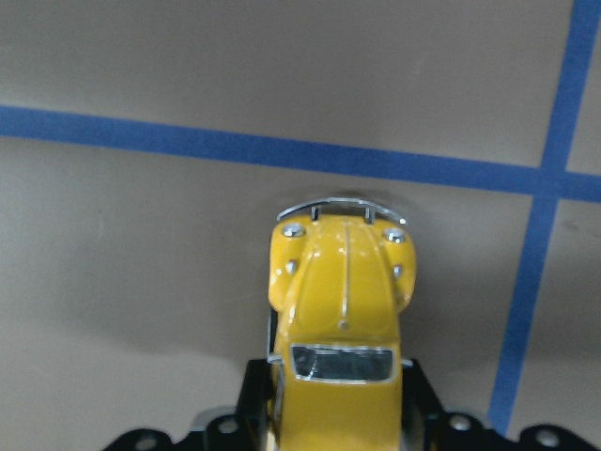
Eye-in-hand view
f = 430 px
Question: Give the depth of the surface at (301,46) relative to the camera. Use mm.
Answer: 147 millimeters

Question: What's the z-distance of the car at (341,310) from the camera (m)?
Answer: 0.129 meters

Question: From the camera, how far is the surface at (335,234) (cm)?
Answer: 13.7 centimeters

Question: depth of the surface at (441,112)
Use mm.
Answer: 154 millimeters

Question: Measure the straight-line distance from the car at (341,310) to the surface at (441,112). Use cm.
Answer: 7.9 centimeters

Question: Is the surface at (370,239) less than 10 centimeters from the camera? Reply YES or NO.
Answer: NO

